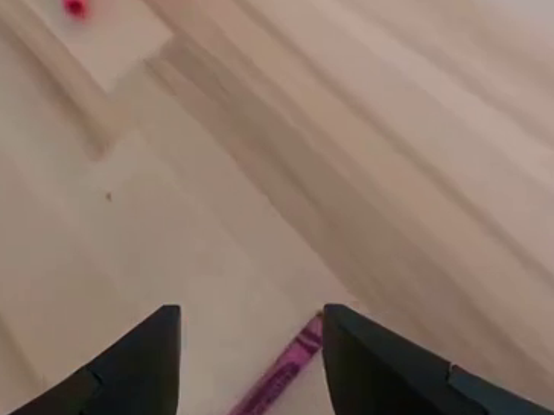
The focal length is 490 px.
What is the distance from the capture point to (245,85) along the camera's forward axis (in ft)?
0.699

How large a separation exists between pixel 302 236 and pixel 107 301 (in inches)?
3.14

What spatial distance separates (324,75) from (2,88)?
6.06 inches

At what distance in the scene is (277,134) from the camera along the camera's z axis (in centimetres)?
20.3

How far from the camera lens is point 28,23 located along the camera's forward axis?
240mm

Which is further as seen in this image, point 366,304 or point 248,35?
point 248,35

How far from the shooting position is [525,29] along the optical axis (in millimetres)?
209

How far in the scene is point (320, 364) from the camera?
170 millimetres

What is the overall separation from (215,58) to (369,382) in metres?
0.172

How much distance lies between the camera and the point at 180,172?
0.202m

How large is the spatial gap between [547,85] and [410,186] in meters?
0.063

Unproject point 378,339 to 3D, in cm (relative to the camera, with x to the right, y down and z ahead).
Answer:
(1.7, 2.3, 8.8)

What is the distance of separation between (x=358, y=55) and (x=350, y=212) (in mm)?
69

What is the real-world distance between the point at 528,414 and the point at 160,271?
0.476 feet

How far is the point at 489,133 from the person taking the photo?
0.639ft

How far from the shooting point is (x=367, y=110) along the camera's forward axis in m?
0.203

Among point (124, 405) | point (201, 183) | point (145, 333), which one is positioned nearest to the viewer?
point (124, 405)

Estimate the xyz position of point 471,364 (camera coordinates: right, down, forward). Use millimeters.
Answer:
(62, 51, 166)

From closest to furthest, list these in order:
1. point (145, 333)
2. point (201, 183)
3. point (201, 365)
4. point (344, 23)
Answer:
point (145, 333) < point (201, 365) < point (201, 183) < point (344, 23)

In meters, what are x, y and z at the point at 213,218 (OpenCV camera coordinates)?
(-0.025, 0.004, 0.193)

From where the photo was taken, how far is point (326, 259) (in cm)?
18.3

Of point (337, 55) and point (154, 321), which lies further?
point (337, 55)

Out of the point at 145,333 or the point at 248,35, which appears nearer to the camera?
the point at 145,333
